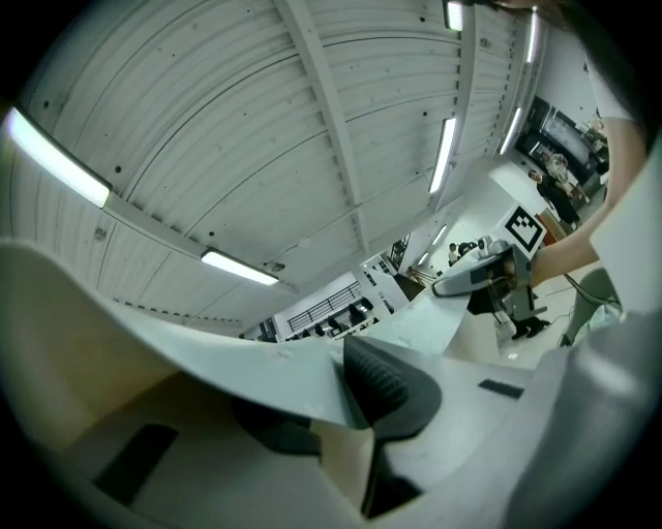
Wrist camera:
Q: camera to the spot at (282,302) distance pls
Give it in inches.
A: 148.5 inches
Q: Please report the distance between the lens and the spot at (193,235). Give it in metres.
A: 1.393 metres
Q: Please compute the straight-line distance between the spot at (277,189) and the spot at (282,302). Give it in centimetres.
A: 294.1 centimetres
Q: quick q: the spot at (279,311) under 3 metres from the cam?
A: no
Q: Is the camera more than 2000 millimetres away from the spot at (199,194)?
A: no
